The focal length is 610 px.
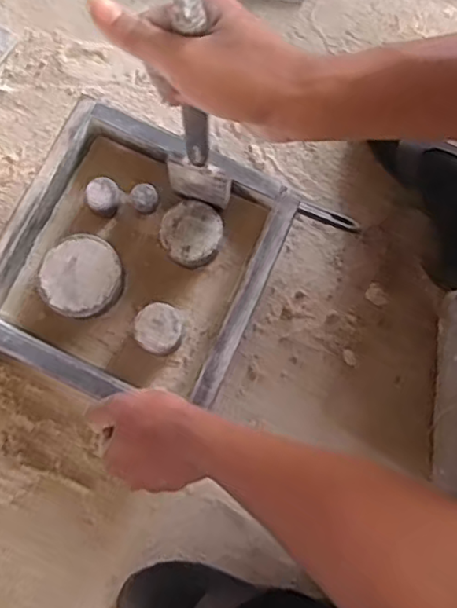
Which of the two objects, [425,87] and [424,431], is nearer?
[425,87]

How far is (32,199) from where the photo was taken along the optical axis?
56.1 centimetres

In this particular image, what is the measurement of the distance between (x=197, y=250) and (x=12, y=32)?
15.55 inches

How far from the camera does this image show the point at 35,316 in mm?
590

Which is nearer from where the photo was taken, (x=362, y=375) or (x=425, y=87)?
(x=425, y=87)

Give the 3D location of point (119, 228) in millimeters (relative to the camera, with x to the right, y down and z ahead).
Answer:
(-107, -76, 596)

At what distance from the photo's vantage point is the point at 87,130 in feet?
1.88

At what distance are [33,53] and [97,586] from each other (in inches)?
22.78

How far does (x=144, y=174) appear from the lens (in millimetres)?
610

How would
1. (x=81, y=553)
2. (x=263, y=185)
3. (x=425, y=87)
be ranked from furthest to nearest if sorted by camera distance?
(x=81, y=553), (x=263, y=185), (x=425, y=87)

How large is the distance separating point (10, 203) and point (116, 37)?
1.405 feet

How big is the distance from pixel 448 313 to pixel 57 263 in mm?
389

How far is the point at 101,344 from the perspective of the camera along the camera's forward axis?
0.60m

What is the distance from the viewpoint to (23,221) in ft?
1.84

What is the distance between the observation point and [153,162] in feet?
2.01

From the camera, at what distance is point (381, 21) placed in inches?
27.96

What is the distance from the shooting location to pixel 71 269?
0.56 m

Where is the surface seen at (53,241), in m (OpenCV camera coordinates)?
(-0.172, -0.064, 0.598)

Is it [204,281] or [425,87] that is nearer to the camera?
[425,87]

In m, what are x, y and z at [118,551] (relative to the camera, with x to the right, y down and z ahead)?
(-0.106, 0.229, 0.653)

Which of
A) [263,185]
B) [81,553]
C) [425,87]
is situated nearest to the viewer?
[425,87]

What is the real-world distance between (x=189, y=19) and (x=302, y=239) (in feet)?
1.39

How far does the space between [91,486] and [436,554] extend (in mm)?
424
